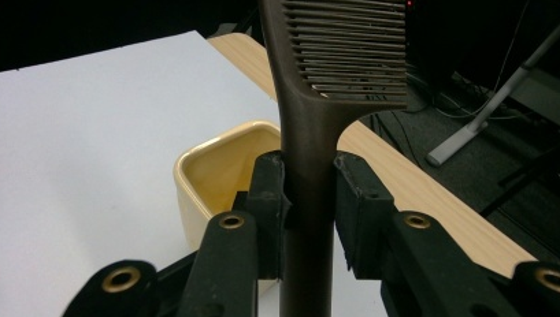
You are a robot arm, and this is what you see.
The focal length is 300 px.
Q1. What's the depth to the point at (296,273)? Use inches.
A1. About 3.8 inches

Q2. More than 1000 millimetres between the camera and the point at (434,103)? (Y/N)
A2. Y

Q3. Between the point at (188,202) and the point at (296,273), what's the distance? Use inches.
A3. About 3.9 inches

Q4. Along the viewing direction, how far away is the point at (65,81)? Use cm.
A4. About 36.9 centimetres

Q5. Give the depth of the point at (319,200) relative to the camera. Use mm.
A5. About 94 millimetres

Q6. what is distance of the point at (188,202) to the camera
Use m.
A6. About 0.174 metres

